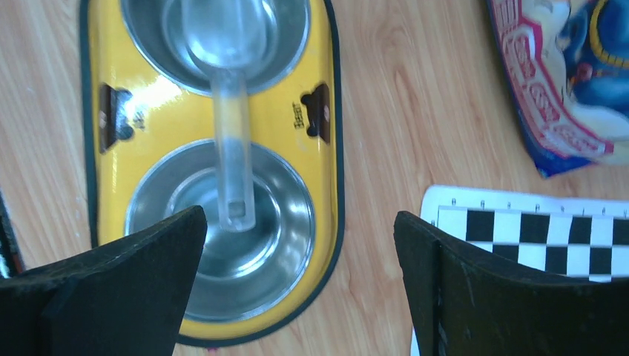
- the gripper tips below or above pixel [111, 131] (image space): below
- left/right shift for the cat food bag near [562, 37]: right 20.6 cm
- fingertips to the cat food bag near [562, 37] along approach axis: 16.5 cm
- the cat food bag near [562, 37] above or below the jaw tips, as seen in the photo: above
